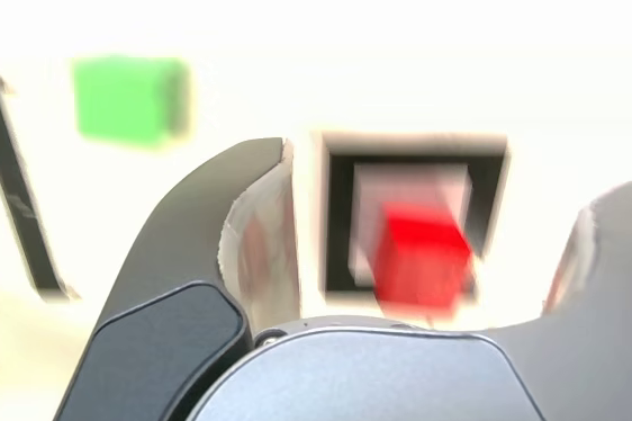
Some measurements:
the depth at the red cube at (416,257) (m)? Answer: That's 0.217 m.
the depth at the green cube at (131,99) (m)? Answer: That's 0.183 m.
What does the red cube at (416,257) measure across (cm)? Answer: The red cube at (416,257): about 5.1 cm.
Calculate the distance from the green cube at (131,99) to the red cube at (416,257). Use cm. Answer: Straight line: 15.2 cm.
